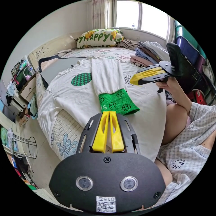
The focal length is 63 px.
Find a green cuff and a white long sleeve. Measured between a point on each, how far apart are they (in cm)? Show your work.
Green cuff: at (118, 102), depth: about 21.1 cm
White long sleeve: at (74, 98), depth: about 22.9 cm
Offset across the image: about 17.1 cm
Depth offset = 22.9 - 21.1 = 1.8 cm
Total distance = sqrt(offset across the image^2 + depth offset^2) = sqrt(17.1^2 + 1.8^2) = 17.2 cm
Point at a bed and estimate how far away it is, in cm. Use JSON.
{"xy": [67, 139], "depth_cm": 16.8}
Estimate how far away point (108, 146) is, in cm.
16.1
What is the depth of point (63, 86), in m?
0.273
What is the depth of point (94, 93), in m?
0.240
